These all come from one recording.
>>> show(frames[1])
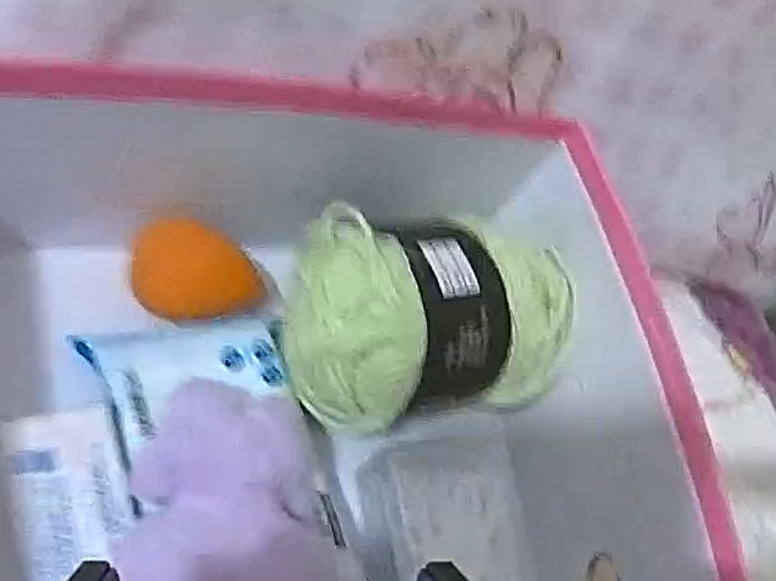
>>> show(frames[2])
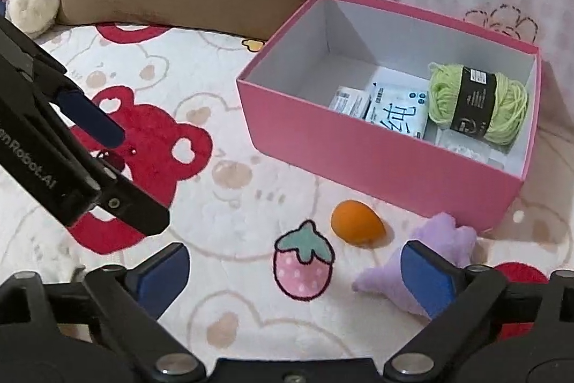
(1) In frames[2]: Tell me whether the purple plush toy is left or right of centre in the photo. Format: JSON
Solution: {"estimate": "right"}
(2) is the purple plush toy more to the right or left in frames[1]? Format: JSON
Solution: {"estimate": "left"}
